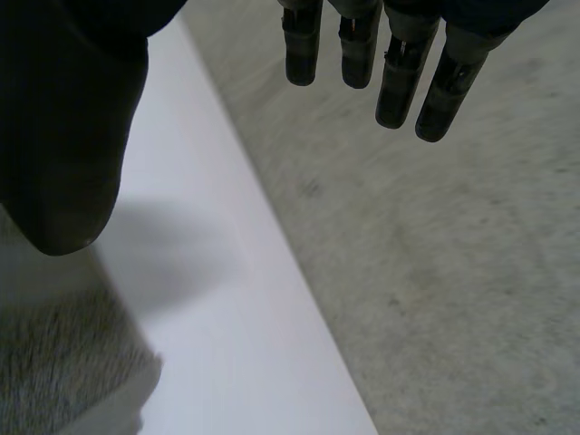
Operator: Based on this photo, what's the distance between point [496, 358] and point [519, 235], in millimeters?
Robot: about 166 millimetres
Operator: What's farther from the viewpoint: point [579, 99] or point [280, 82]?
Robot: point [280, 82]
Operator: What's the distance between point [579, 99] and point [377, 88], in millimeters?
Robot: about 244 millimetres
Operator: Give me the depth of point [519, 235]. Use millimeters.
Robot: about 457 millimetres
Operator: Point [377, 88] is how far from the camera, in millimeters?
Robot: about 507 millimetres
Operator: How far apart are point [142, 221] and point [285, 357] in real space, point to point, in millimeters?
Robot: about 222 millimetres
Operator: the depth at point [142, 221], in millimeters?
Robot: about 312 millimetres
